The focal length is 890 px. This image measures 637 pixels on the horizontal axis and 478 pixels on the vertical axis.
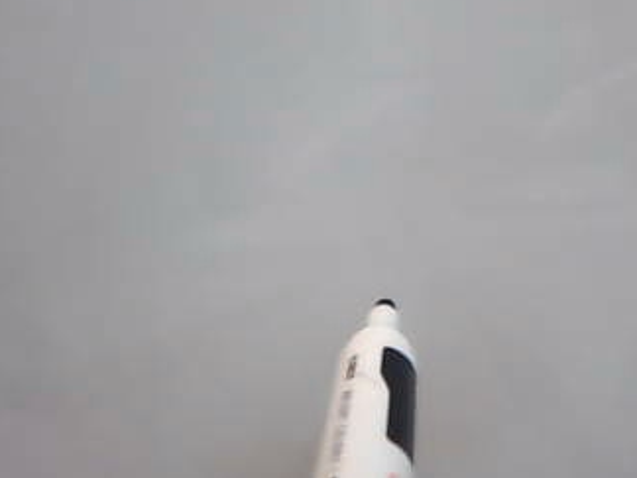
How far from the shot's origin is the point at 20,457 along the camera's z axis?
24.29 inches

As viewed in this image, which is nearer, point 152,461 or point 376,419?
point 376,419

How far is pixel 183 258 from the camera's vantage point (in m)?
0.55

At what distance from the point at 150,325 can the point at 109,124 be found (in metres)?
0.12

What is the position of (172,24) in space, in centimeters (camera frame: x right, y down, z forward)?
(-8.0, -11.8, 50.6)

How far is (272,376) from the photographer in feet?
1.63

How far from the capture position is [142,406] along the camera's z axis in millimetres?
541

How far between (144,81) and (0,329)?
0.740 feet

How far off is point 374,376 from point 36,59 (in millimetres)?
464

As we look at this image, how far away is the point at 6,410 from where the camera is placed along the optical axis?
65.8cm

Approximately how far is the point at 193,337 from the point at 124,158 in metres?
0.12

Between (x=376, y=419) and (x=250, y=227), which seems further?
(x=250, y=227)

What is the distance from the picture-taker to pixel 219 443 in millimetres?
510

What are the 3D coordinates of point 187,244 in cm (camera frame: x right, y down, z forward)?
(-7.7, 0.4, 54.4)

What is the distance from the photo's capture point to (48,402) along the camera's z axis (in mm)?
635

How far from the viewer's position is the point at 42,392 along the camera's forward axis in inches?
25.04

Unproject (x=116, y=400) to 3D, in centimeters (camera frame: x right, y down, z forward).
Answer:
(-12.0, 9.7, 55.3)

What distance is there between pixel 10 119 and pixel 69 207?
0.07 meters

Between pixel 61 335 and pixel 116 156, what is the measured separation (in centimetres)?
14.0

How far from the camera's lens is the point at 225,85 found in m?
0.50
